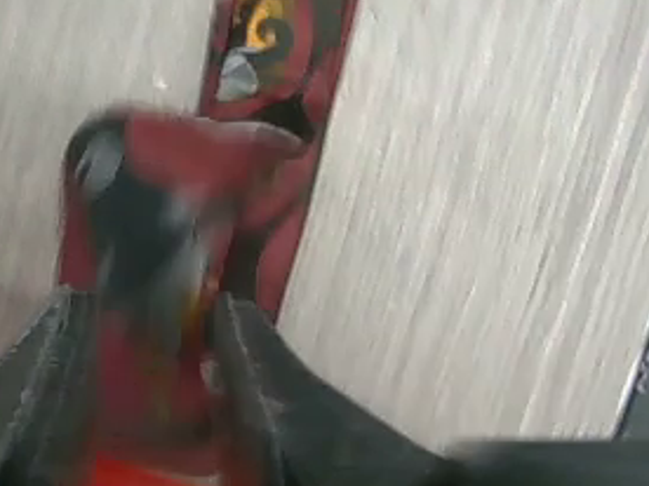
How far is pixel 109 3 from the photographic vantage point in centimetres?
28.1

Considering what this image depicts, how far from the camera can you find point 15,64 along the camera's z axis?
10.96 inches

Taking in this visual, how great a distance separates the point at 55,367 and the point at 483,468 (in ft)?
0.25

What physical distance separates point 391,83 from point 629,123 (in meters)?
0.08

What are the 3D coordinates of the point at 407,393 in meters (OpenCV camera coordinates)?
(0.026, 0.048, 0.310)

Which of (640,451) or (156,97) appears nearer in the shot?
(640,451)

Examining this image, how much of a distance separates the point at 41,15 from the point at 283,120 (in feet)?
0.27

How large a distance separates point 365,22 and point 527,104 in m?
0.06

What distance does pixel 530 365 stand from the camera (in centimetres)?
31.5

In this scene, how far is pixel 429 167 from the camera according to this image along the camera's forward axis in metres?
0.30

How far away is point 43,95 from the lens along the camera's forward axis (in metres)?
0.28

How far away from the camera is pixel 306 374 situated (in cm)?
10.7

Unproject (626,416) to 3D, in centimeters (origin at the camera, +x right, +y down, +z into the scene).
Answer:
(9.6, 5.6, 32.2)

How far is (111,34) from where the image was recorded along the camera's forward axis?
28.2 centimetres

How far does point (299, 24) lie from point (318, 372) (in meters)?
0.11

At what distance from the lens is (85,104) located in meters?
0.28

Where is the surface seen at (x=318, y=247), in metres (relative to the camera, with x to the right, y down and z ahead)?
(-0.003, 0.001, 0.300)

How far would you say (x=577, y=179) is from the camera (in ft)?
1.02

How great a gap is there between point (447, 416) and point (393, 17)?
0.13 metres
